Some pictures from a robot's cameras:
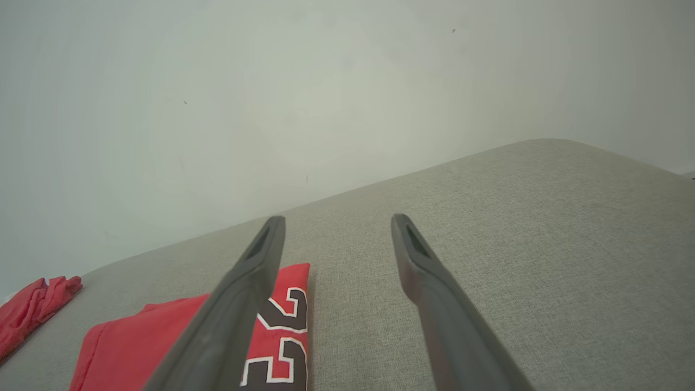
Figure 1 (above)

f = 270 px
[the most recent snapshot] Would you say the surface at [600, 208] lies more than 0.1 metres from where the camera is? Yes
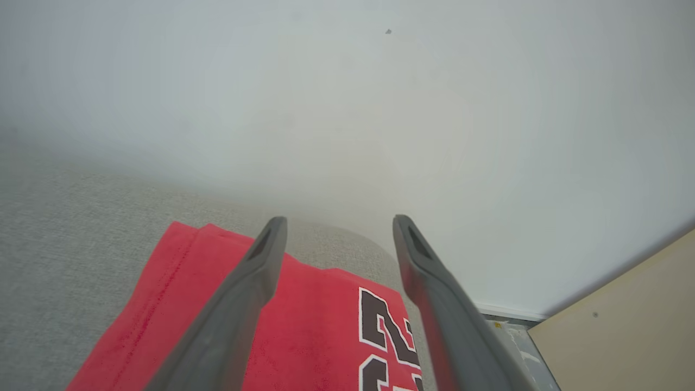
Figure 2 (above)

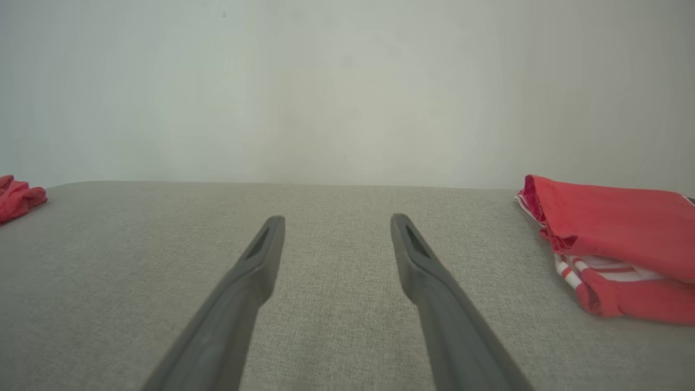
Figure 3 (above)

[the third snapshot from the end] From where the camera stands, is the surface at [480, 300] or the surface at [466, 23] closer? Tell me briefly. The surface at [480, 300].
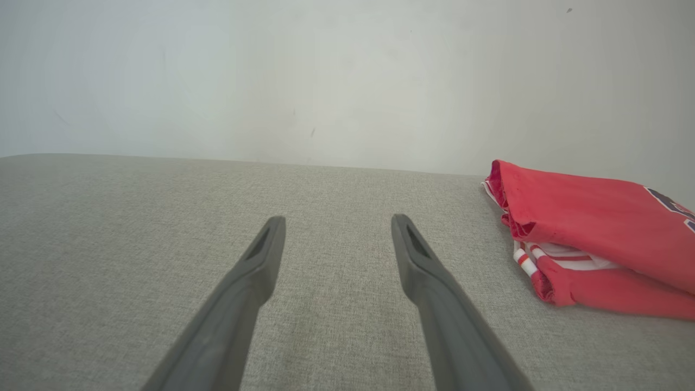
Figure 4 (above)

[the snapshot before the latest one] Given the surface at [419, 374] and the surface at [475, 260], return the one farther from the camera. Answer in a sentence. The surface at [475, 260] is the more distant one.
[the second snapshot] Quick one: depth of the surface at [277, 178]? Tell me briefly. Roughly 0.395 metres.
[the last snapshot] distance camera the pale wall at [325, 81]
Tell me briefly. Somewhere near 0.446 metres.
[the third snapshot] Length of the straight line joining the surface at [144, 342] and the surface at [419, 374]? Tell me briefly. Around 0.174 metres.
